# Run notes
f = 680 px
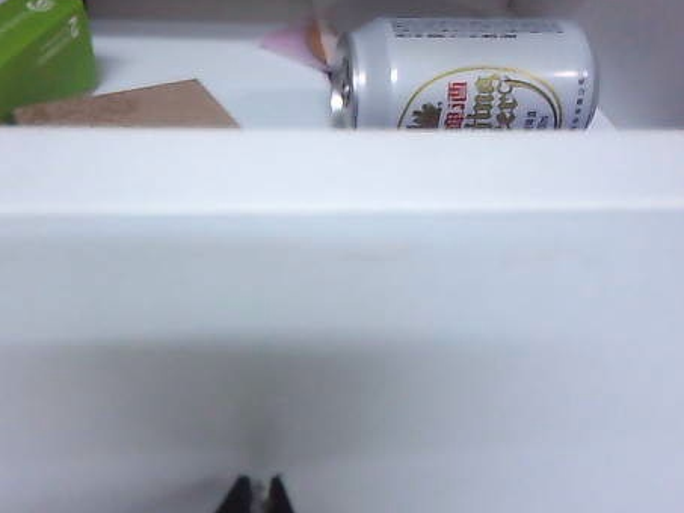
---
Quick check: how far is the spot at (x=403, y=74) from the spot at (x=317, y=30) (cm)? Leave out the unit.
14.0
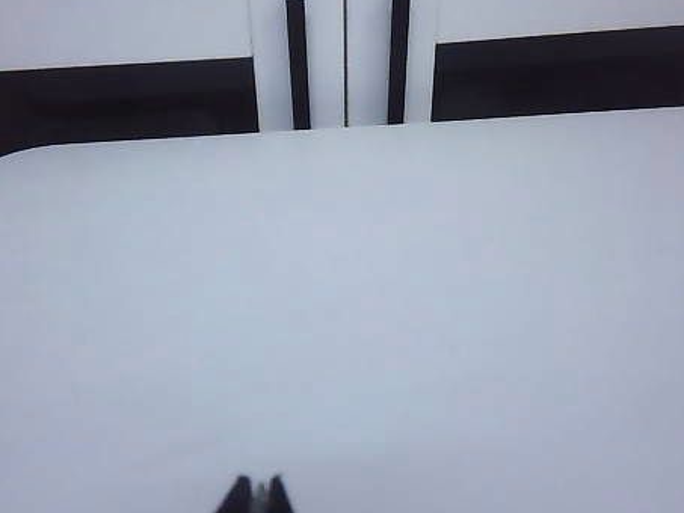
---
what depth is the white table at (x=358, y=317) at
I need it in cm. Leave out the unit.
31.6
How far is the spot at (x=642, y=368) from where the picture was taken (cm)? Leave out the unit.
28.7
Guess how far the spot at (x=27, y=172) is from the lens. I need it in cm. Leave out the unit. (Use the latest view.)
44.5
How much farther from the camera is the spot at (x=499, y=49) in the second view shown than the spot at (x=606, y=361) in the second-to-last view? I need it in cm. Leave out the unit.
42.9
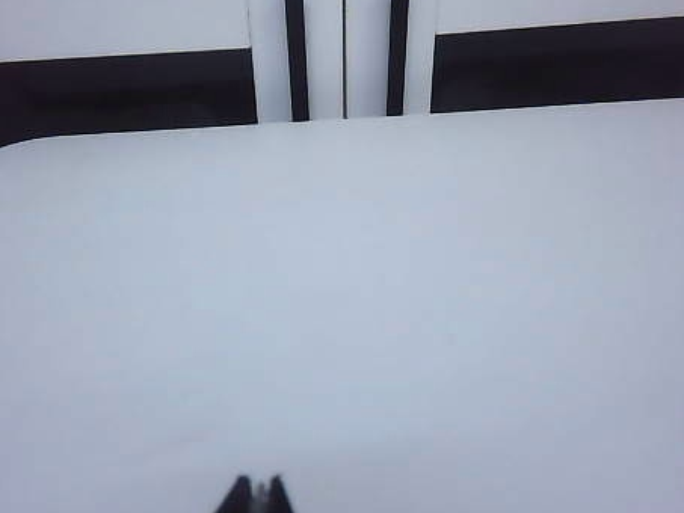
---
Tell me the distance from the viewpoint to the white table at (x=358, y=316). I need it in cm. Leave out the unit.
31.1
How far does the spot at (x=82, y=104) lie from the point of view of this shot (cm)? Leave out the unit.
50.9
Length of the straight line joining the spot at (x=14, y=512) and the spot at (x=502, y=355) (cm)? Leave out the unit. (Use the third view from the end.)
8.2
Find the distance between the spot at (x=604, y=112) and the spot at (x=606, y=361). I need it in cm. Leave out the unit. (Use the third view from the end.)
31.2
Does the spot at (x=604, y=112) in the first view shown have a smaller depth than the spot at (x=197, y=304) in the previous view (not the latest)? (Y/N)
N.
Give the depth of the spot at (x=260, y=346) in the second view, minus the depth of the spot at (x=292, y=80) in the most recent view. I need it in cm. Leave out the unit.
-21.3
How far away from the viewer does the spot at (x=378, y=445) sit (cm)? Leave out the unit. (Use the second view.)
25.4
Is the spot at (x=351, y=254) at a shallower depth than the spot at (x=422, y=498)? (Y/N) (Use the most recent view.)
N.
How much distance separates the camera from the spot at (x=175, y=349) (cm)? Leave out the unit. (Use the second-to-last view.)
29.9
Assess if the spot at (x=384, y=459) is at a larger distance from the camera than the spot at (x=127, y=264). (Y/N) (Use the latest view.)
N.
